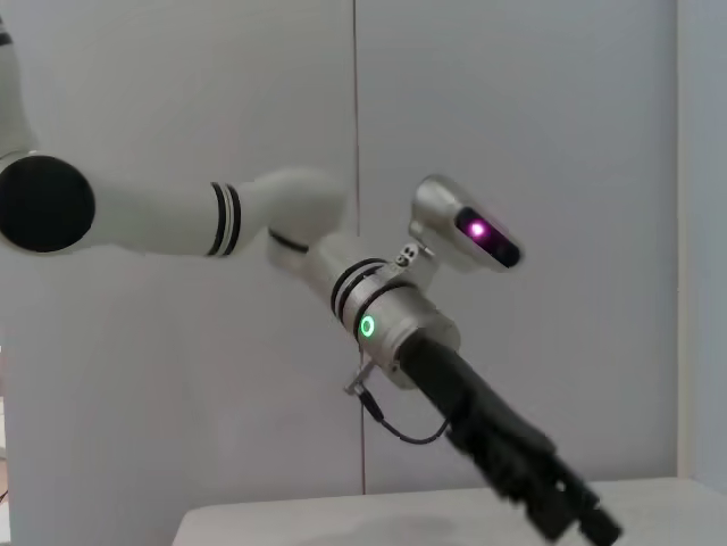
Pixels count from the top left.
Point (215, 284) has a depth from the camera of 737 mm.
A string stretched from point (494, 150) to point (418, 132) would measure 89 mm.
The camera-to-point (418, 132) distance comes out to 754 mm.
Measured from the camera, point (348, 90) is 740 mm away.
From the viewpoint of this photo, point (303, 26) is 730 mm away.
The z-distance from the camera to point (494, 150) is 769 mm.
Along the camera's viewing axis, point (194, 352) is 737 mm out.
